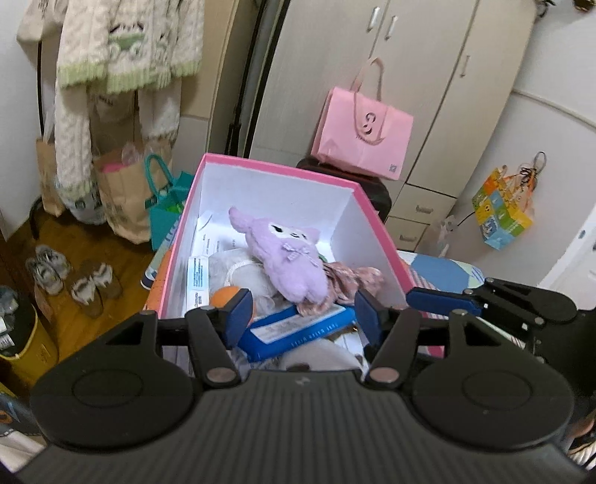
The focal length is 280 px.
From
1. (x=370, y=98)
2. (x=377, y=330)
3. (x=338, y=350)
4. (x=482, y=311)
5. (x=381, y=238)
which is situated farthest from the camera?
(x=370, y=98)

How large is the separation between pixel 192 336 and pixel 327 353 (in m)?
0.148

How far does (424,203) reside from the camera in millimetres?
1254

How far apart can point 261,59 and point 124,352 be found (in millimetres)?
1160

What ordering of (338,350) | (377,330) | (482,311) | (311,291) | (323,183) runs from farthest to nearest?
(323,183), (311,291), (338,350), (482,311), (377,330)

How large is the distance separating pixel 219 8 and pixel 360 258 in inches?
39.99

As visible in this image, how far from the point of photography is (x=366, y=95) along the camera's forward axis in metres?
0.916

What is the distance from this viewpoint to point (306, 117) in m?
0.959

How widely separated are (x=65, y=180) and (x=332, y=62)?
0.924m

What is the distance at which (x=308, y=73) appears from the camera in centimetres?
85.6

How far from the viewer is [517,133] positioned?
0.886m

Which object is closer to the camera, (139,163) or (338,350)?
(338,350)

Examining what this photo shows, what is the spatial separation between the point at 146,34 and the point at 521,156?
1.398 meters

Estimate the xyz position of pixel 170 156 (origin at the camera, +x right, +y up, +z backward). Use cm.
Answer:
(-50.9, 28.8, -97.7)

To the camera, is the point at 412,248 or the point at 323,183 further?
the point at 412,248

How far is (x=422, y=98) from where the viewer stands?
924 millimetres

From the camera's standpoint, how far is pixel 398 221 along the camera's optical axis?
1.311 meters

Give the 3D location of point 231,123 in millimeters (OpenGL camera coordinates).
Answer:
(-318, 488, -1190)

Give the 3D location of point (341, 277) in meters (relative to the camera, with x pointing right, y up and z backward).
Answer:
(0.038, -0.044, -0.253)

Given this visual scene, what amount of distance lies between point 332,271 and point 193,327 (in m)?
0.190

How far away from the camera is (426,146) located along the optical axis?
105.9 cm

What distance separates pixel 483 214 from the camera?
36.94 inches

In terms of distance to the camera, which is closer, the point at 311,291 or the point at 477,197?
the point at 311,291
